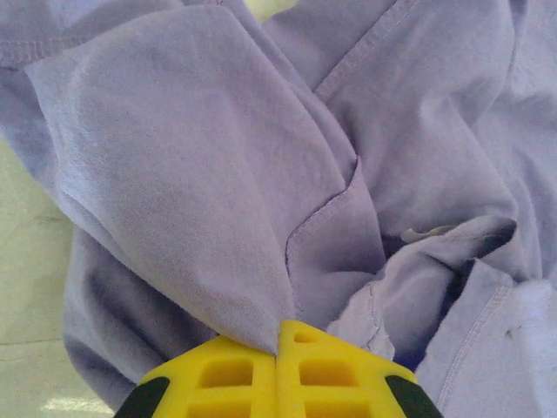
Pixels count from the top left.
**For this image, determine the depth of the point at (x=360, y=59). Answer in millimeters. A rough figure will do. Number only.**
159

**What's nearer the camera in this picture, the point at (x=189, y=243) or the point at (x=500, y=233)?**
point at (x=189, y=243)

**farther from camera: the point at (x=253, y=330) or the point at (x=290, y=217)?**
point at (x=290, y=217)

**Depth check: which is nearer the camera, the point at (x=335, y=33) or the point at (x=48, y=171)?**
point at (x=48, y=171)

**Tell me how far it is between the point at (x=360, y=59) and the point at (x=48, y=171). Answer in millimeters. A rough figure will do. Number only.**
140

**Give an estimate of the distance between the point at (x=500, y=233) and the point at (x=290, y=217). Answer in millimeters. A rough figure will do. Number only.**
123

